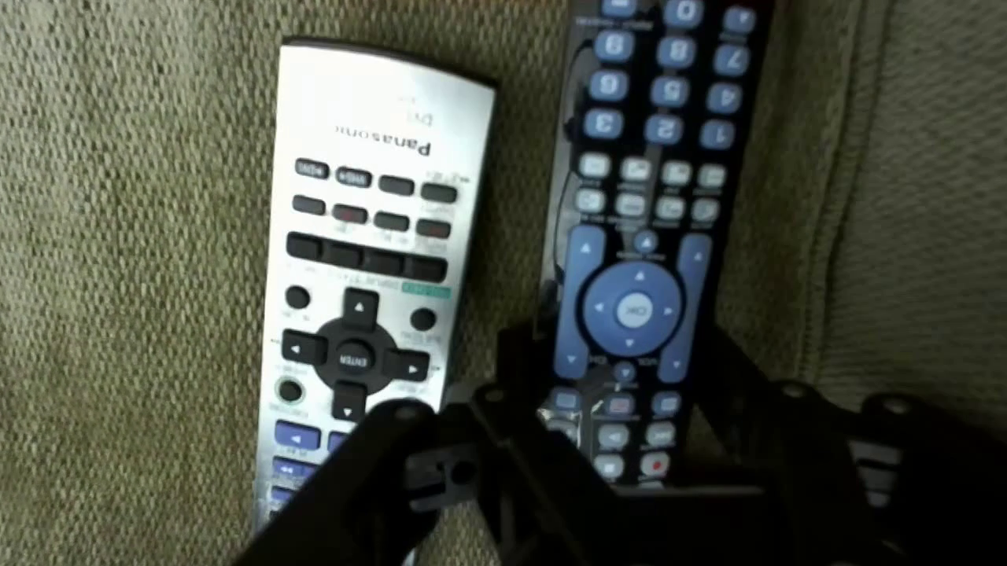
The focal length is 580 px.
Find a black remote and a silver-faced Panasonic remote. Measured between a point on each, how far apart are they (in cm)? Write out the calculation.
Black remote: pixel (634, 315), depth ~ 14.3 cm
Silver-faced Panasonic remote: pixel (370, 236), depth ~ 14.8 cm
Offset in the image plane ~ 7.0 cm
Depth offset = 14.8 - 14.3 = 0.5 cm
Total distance = sqrt(offset in the image plane**2 + depth offset**2) = sqrt(7.0**2 + 0.5**2) = 7.0 cm
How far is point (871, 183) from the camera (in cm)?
15.7
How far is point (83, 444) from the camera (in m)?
0.186
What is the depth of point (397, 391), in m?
0.161
